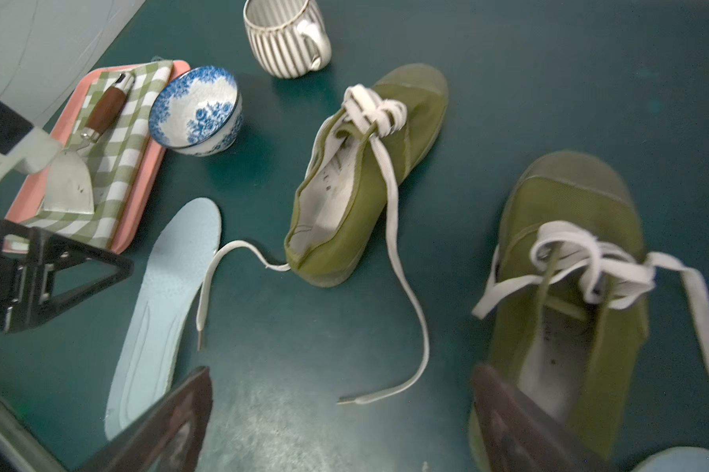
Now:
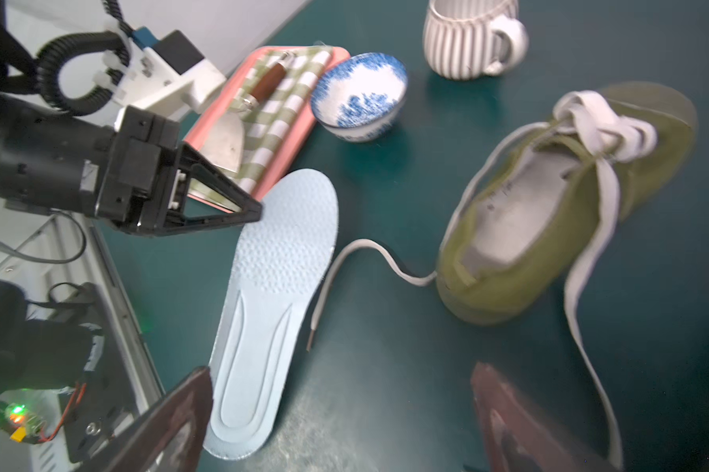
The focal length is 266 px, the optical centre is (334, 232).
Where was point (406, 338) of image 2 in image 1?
[283, 316]
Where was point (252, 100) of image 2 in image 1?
[92, 133]
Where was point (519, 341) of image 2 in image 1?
[363, 287]
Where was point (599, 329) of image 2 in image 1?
[410, 259]
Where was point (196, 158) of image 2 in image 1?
moved
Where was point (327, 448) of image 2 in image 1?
[234, 434]
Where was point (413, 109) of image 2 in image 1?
[262, 111]
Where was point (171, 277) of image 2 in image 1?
[43, 345]
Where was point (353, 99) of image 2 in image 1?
[201, 113]
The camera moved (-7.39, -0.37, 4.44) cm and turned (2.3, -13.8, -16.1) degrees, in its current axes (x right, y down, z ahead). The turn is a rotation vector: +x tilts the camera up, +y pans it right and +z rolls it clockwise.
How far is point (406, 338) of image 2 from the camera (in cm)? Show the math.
Same point in image 1: (283, 316)
Lens distortion: small, but non-square pixels can throw off triangulation
Estimated depth ≈ 23.8 cm
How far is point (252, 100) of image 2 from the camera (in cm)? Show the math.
Same point in image 1: (92, 133)
Lens distortion: small, but non-square pixels can throw off triangulation
Estimated depth ≈ 42.2 cm
